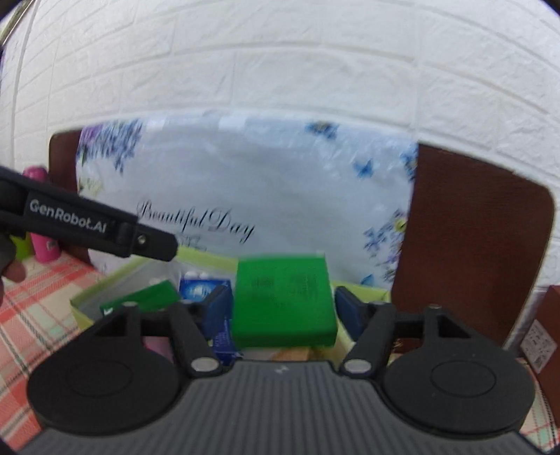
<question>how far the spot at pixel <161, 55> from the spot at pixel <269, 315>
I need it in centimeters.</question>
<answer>35</answer>
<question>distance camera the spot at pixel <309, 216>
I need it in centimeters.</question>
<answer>26</answer>
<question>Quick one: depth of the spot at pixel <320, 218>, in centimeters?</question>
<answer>26</answer>
